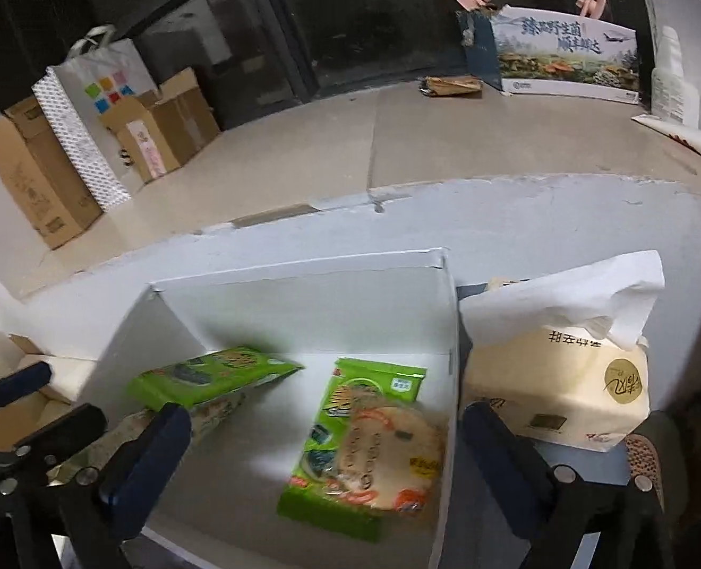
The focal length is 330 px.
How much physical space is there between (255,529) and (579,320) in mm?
273

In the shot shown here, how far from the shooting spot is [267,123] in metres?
0.641

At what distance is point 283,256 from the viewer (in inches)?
13.04

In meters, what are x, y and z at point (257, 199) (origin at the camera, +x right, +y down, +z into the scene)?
(-0.098, -0.093, 0.332)

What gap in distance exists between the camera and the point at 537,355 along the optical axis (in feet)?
0.574

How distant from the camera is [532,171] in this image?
24.2 cm

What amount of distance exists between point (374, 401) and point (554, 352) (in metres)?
0.140

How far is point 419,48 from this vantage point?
591mm

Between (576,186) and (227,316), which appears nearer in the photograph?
(576,186)

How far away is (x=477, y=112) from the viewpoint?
1.237 feet

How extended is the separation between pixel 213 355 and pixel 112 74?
78.2 centimetres

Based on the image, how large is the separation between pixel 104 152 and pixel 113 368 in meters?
0.567

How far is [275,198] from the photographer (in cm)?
31.8

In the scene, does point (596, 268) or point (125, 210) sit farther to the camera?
point (125, 210)

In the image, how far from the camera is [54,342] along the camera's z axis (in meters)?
0.623

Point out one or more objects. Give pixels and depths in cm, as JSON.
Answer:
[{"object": "pale orange-trimmed round snack", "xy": [389, 456], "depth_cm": 19.8}]

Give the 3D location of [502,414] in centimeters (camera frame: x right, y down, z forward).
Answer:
(10.5, 8.5, 19.2)

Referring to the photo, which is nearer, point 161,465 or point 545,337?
point 161,465
